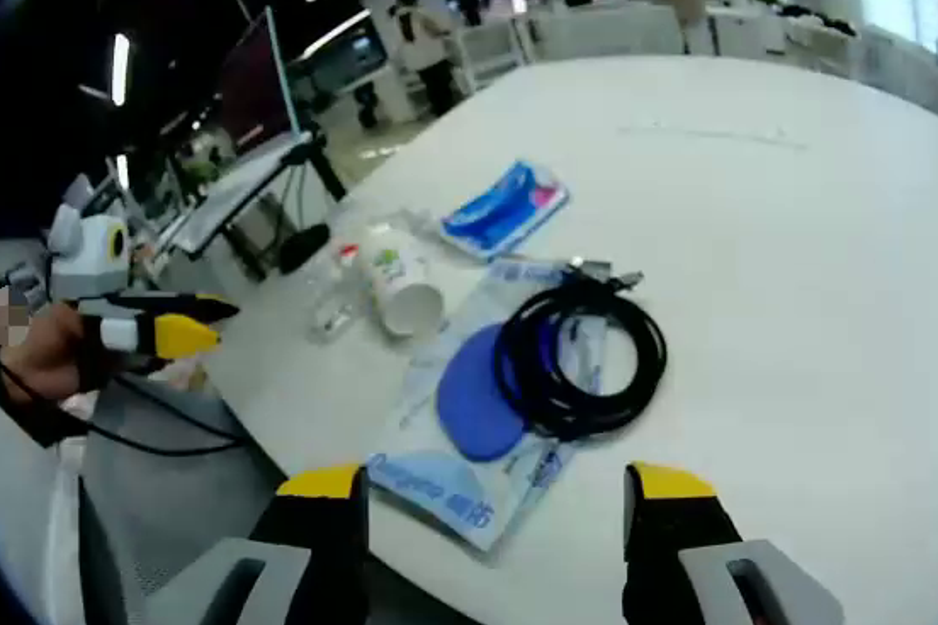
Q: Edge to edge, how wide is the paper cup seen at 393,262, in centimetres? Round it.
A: 5
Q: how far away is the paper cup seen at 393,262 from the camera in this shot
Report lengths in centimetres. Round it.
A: 29
